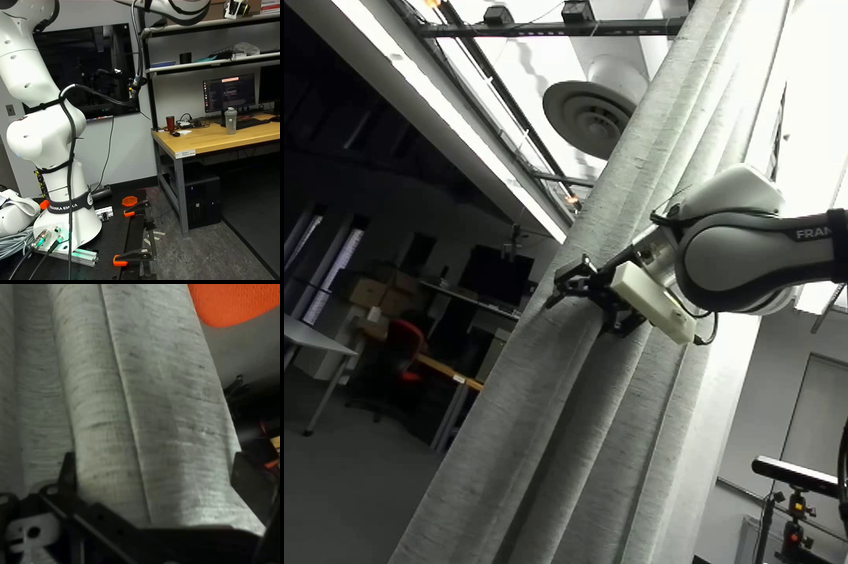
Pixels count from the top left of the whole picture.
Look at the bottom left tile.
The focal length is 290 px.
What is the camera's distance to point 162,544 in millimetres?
79

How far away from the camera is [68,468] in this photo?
13.2 centimetres

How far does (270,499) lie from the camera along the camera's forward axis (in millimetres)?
135

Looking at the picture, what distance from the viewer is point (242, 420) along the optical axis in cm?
329.4

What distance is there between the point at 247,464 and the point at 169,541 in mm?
77

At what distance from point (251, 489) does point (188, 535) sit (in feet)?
0.22

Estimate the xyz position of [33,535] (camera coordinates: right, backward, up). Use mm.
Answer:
(-42, -107, -44)

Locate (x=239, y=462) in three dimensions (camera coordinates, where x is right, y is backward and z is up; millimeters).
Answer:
(52, -161, -20)

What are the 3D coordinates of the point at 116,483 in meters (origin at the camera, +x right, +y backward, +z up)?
(-0.011, -0.131, -0.027)

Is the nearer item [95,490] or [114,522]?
[114,522]

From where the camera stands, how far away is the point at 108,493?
0.13m

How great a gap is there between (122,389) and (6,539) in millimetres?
93

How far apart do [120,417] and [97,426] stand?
13mm

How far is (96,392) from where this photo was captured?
150 millimetres

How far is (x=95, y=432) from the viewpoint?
5.62 inches

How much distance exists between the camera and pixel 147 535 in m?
0.08

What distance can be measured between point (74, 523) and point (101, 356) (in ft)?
0.32

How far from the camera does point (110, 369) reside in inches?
6.17

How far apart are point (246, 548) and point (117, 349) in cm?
11.7
